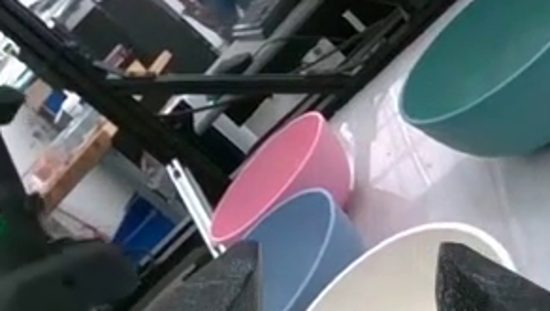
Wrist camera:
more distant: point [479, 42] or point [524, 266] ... Point [479, 42]
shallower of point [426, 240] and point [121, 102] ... Point [426, 240]
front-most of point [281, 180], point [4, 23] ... Point [281, 180]
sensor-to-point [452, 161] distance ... 451 mm
